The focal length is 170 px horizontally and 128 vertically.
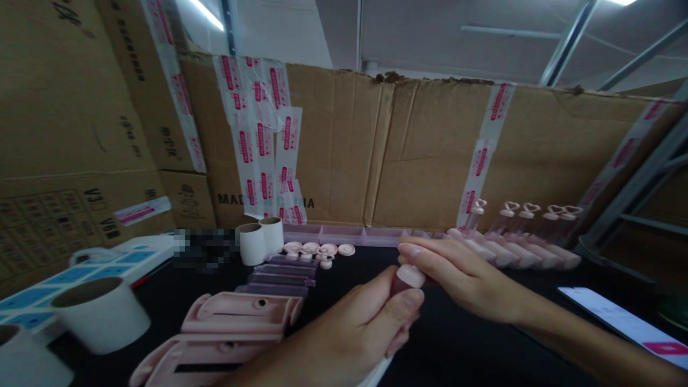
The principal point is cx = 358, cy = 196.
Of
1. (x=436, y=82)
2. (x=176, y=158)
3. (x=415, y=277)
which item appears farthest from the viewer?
(x=176, y=158)

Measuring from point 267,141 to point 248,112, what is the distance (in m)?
0.074

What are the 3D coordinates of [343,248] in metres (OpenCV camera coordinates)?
(-0.036, 0.162, 0.409)

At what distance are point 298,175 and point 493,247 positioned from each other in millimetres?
512

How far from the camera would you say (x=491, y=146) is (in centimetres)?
40.1

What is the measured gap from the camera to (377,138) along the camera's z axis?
380mm

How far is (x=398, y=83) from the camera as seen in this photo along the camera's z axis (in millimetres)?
338

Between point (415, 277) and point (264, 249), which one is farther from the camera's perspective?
point (264, 249)

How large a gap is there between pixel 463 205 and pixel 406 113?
32.8 cm

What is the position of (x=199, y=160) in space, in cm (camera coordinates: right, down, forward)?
(-33.9, -10.0, 37.3)

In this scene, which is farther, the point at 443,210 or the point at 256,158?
the point at 443,210

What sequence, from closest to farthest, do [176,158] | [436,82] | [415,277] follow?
[415,277]
[436,82]
[176,158]

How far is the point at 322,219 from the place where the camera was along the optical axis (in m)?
0.460

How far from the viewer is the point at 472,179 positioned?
434 mm

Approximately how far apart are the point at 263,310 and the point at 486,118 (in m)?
0.605

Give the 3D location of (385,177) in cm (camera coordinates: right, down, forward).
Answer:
(6.4, -6.0, 42.1)

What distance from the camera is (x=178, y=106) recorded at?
13.05 inches

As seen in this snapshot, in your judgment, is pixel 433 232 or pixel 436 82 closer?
pixel 436 82

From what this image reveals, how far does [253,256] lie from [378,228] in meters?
0.299

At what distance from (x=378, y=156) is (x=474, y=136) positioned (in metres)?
0.218

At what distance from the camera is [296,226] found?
46.6cm

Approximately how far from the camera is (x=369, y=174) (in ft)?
1.359

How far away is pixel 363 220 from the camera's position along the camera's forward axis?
46.5cm
